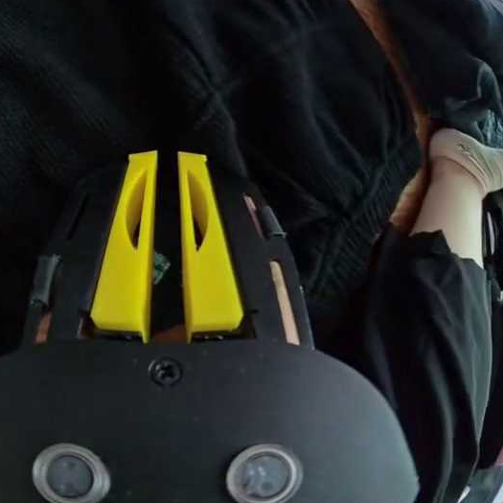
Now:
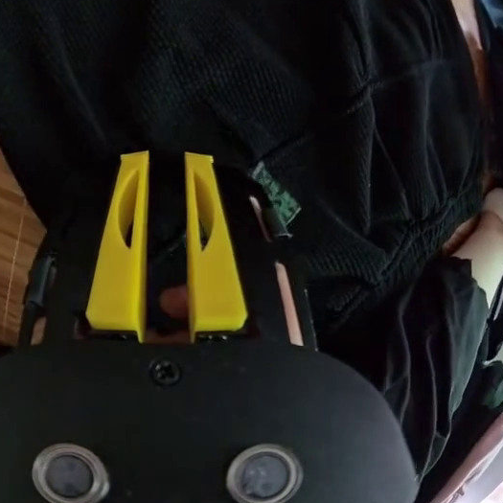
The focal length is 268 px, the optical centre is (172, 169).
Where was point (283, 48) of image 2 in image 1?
[107, 85]
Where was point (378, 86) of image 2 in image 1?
[234, 86]
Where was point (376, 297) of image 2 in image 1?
[314, 313]
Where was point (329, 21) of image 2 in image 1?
[152, 38]
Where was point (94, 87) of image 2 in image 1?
out of view
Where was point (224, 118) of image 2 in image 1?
[59, 180]
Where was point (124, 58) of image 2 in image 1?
out of view
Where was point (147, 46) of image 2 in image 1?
out of view
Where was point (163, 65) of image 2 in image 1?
out of view
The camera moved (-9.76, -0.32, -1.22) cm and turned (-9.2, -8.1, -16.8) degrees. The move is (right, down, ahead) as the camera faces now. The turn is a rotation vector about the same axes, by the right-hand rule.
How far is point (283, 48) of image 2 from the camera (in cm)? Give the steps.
In image 1: (107, 85)
Lens distortion: too large to triangulate
Depth by eye ≈ 21.6 cm
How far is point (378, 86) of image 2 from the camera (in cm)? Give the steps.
In image 1: (234, 86)
Lens distortion: too large to triangulate
Depth by eye ≈ 21.7 cm
